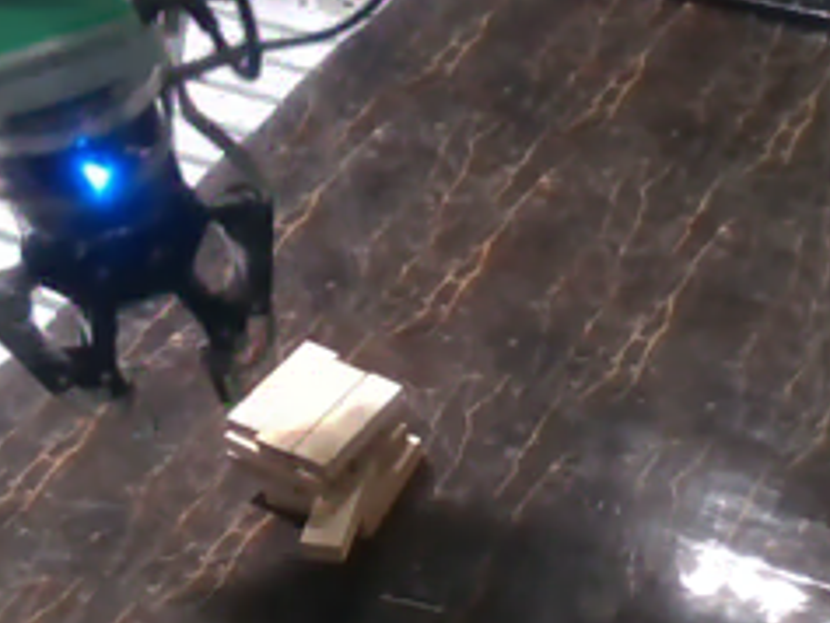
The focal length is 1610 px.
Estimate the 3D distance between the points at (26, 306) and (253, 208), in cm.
11.2
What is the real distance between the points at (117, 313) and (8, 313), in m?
0.048
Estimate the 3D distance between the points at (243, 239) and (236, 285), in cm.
4.1
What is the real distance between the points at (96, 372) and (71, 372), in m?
0.011
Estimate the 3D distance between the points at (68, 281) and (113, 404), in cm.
7.5
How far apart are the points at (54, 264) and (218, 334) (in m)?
0.085
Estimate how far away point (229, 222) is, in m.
0.749
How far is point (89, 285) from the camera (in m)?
0.722
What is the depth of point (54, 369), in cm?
74.8
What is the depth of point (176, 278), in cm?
74.1
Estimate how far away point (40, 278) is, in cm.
72.0
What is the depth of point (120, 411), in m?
0.783
